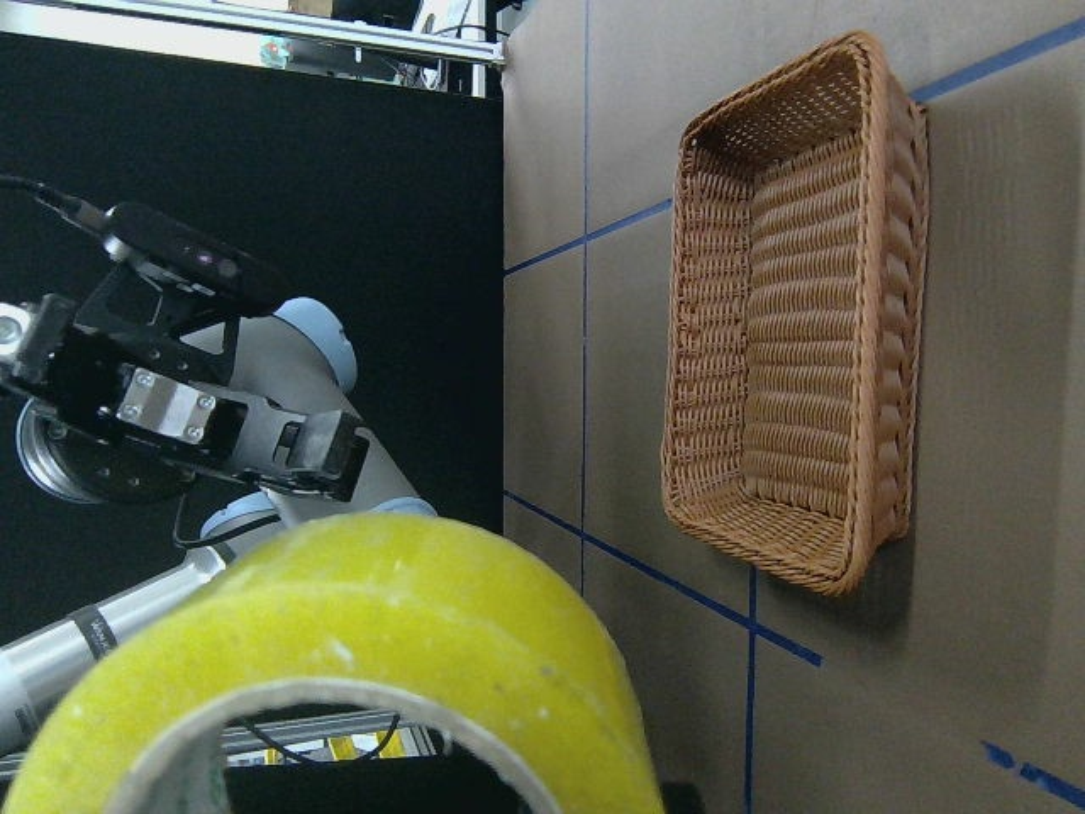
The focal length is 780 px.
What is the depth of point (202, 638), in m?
0.097
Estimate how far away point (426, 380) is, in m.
1.417
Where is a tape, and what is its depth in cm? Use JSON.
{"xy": [424, 618], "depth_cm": 9.7}
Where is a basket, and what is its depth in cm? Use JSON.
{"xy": [801, 187], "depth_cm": 60.1}
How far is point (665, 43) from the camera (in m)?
0.834
